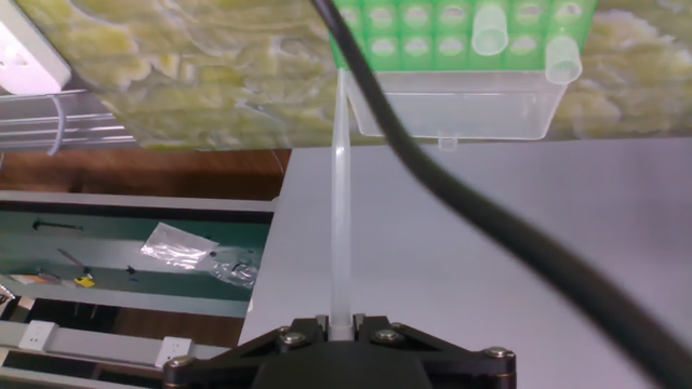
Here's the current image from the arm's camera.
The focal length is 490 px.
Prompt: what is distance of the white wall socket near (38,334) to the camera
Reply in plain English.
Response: From where the picture was taken, the white wall socket near (38,334) is about 1521 millimetres away.

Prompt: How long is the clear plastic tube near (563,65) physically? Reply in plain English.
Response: The longest measurement of the clear plastic tube near (563,65) is around 21 millimetres.

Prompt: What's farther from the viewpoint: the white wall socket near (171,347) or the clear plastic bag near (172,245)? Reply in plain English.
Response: Checking the white wall socket near (171,347) against the clear plastic bag near (172,245), the farther from the camera turns out to be the white wall socket.

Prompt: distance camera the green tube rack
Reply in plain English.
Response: The green tube rack sits 239 millimetres from the camera.

